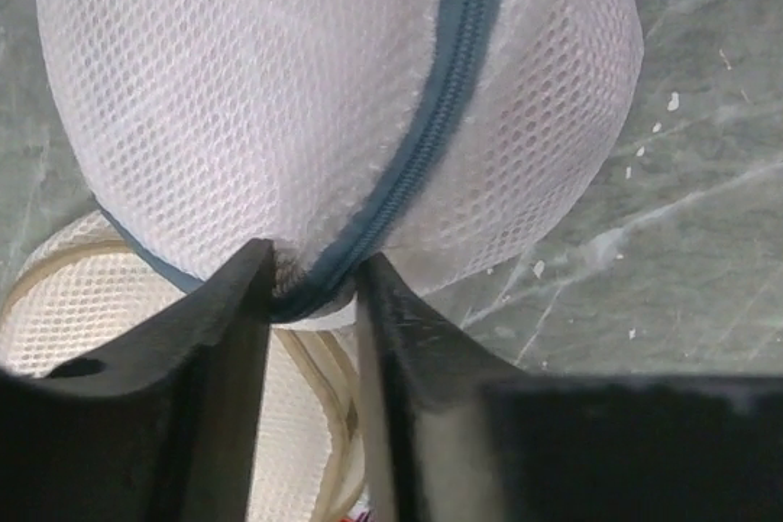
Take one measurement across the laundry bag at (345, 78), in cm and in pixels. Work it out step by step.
Actual span ≈ 16.4 cm
Edges: (49, 78), (636, 78)
Span in pixels = 636 - 49 = 587 px
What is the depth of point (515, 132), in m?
0.15
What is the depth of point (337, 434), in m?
0.25
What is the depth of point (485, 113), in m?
0.14
